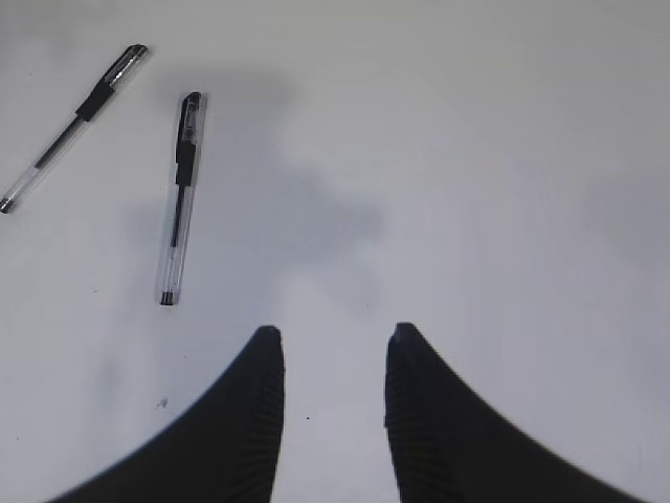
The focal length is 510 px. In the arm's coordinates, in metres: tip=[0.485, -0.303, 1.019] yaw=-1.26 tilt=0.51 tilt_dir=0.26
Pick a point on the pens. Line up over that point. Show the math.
Pens: pixel (179, 209)
Spot straight below the gripper: (318, 296)
Error right in the image ≈ -0.095 m
Error up in the image ≈ 0.062 m
Image right, in the arm's axes = (cos(yaw), sin(yaw)) = (cos(-1.26), sin(-1.26)) = (0.306, -0.952)
Image up, in the arm's axes = (-sin(yaw), cos(yaw)) = (0.952, 0.306)
Move = error right × image right + error up × image up = -0.095 × (0.306, -0.952) + 0.062 × (0.952, 0.306) = (0.030, 0.109) m
Target = tip + move = (0.485, -0.303) + (0.030, 0.109) = (0.515, -0.194) m
Distance to move = √(0.030² + 0.109²) = 0.113 m
Already lined up (within 0.02 m)? 0.113 ≥ 0.02, so no
